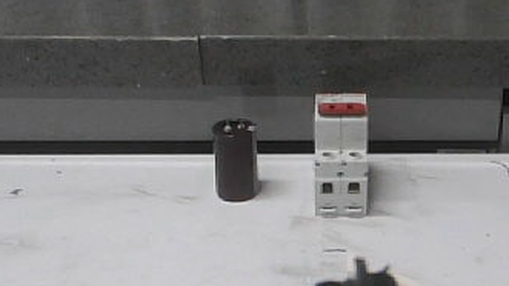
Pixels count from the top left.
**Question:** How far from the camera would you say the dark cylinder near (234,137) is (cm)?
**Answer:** Somewhere near 51.0 centimetres.

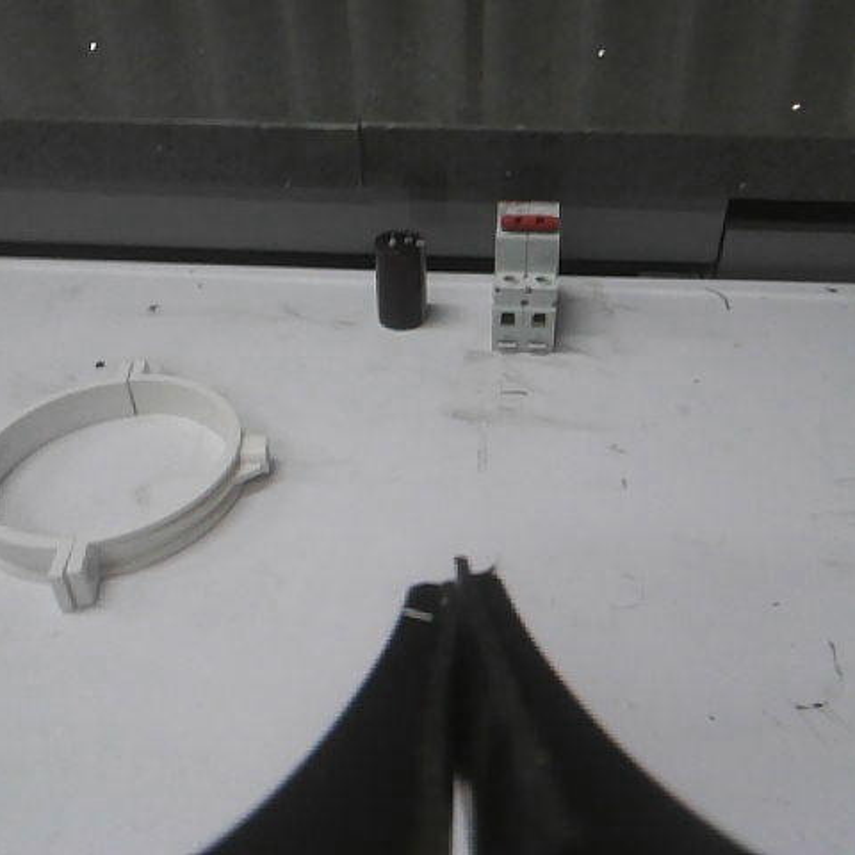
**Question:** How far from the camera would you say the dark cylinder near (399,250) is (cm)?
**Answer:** Somewhere near 50.1 centimetres.

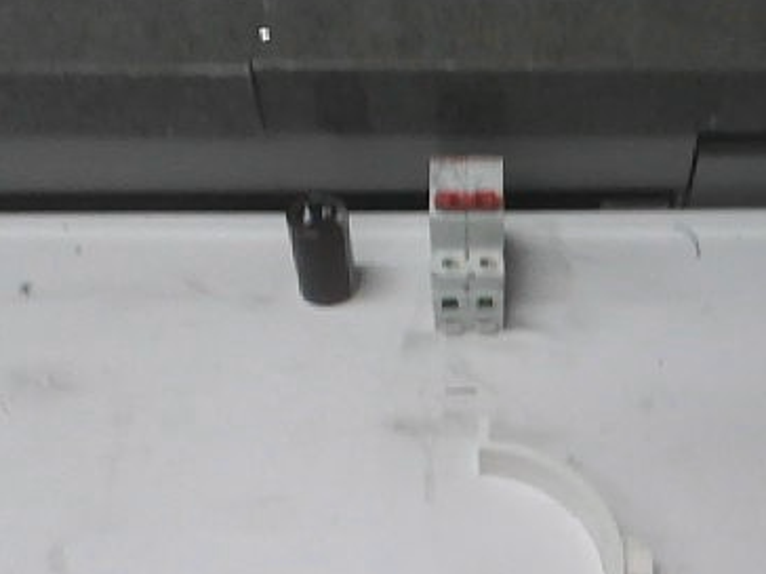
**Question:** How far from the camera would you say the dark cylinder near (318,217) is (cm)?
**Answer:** Somewhere near 50.2 centimetres.

